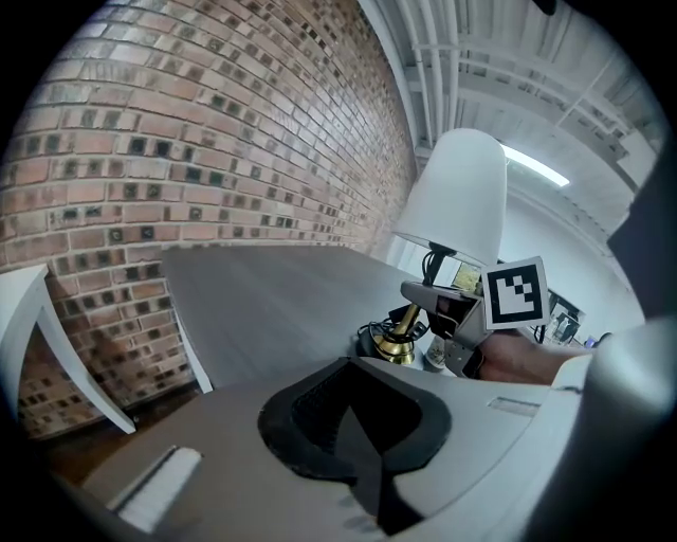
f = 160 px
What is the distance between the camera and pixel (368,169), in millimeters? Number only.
1158
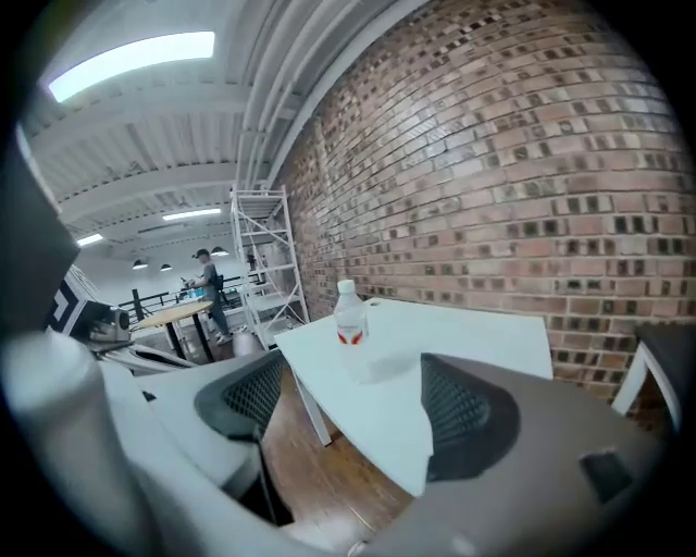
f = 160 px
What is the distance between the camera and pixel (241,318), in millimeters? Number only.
3386
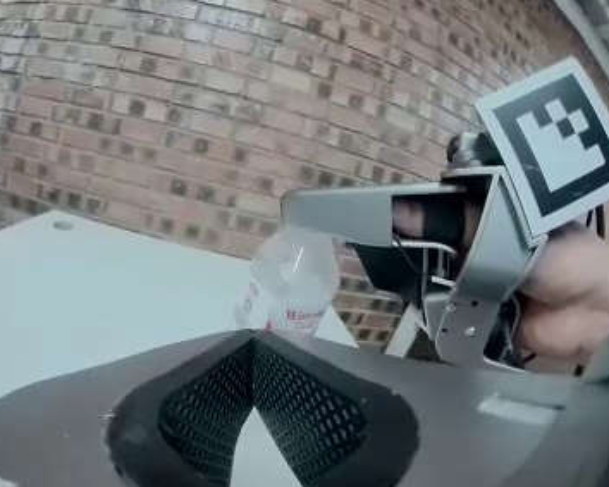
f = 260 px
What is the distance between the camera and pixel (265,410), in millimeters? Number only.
106
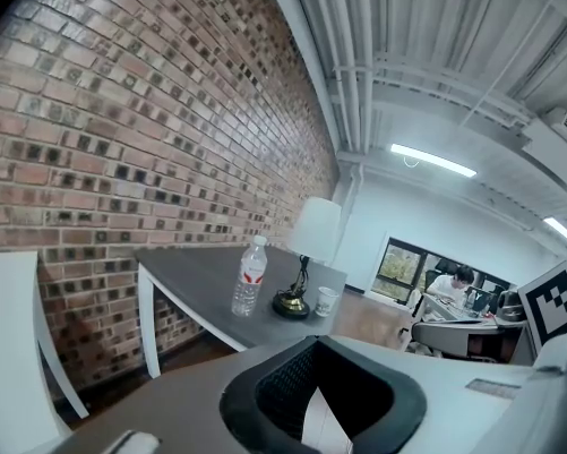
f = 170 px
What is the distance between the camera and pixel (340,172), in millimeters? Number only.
3335
